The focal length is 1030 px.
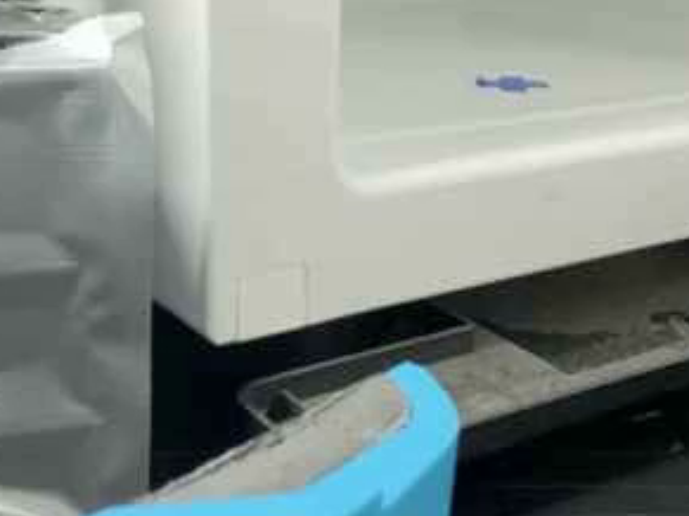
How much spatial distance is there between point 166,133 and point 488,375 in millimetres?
100

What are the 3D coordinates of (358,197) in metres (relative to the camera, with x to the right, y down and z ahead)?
(0.003, -0.015, 0.248)

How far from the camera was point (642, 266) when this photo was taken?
13.12 inches

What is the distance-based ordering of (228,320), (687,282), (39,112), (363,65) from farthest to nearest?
1. (363,65)
2. (687,282)
3. (228,320)
4. (39,112)

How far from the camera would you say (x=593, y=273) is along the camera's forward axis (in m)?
0.323

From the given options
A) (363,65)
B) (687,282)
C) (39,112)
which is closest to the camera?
(39,112)

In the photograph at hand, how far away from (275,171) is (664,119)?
13.8 centimetres

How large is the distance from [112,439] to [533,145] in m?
0.138

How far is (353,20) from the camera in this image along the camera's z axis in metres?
0.488

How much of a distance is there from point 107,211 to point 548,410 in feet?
0.389

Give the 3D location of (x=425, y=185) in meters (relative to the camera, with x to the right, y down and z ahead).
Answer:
(0.020, -0.018, 0.258)

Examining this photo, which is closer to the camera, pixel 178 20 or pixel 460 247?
pixel 178 20

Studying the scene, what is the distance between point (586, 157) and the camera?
0.942ft

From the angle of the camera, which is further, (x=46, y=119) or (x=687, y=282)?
(x=687, y=282)

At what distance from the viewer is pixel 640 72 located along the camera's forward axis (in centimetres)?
39.3

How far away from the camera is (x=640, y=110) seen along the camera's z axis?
322mm

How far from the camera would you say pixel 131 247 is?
21.2 cm

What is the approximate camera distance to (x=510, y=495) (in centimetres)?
26.7

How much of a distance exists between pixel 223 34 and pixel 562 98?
0.531 ft

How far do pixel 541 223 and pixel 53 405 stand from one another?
5.46 inches

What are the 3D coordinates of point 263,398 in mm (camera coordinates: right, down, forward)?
(-20, 35, 251)

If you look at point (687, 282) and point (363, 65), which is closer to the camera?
point (687, 282)

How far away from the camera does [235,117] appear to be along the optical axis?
0.728 feet
